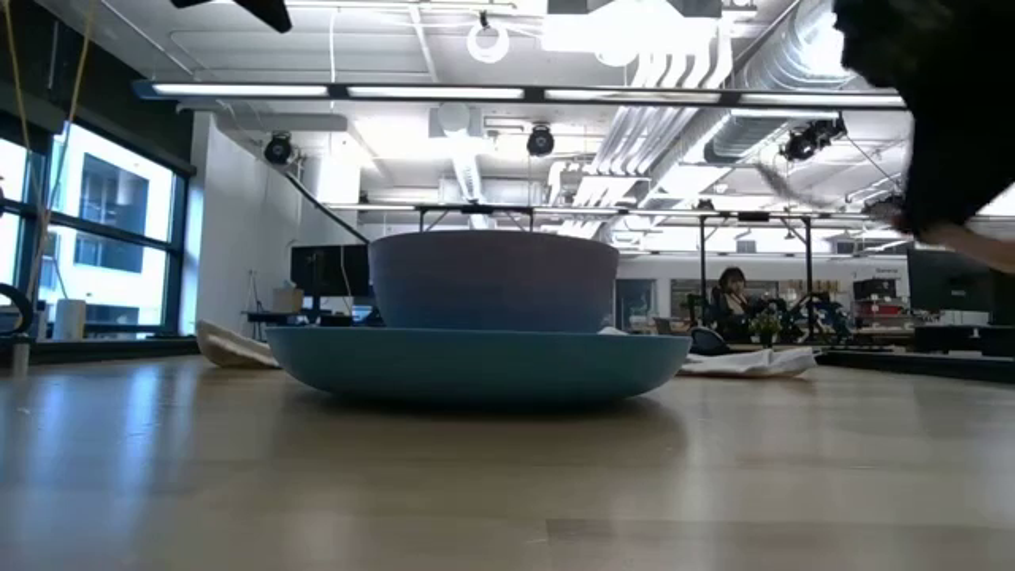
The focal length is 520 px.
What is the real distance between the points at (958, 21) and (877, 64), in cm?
8.5
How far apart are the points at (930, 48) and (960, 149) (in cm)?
7.7
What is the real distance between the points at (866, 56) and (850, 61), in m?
0.009
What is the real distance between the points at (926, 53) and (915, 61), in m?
0.008
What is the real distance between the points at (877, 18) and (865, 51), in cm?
5.9
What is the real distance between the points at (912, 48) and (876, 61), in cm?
1.8
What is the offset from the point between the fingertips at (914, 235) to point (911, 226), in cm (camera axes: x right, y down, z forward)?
-0.4, -0.4, -0.3
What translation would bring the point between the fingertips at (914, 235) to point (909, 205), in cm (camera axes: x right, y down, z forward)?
-0.5, -1.5, -0.3
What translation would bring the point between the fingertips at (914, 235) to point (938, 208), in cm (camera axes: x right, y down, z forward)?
0.0, -1.1, -1.5
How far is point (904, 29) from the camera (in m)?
0.266
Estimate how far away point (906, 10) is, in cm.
20.4
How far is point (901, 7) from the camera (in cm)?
20.3
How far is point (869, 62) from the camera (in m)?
0.299
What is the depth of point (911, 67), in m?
0.295
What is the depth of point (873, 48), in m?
0.287
